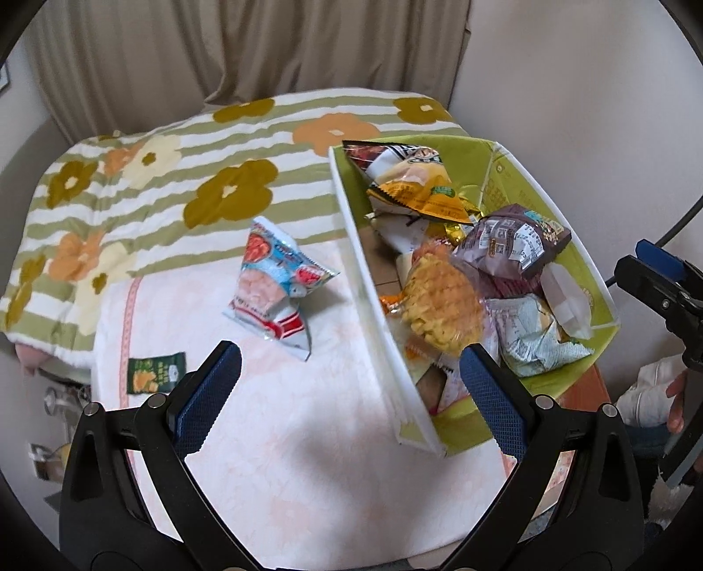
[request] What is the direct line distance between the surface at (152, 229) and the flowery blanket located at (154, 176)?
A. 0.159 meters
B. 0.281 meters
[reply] B
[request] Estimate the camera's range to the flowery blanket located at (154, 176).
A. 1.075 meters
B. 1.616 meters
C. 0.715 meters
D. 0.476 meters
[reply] C
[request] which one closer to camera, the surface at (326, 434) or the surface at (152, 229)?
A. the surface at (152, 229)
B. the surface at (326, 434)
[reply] B
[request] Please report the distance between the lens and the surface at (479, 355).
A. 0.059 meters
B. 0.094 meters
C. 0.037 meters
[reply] B
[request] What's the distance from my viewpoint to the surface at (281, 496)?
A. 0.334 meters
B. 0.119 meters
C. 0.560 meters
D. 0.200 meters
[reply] D
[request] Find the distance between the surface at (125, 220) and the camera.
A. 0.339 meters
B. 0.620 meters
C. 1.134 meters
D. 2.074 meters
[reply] B
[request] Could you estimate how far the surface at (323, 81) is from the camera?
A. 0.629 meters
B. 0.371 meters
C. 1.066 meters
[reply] C
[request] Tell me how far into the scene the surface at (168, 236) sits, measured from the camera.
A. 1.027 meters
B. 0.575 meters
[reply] B
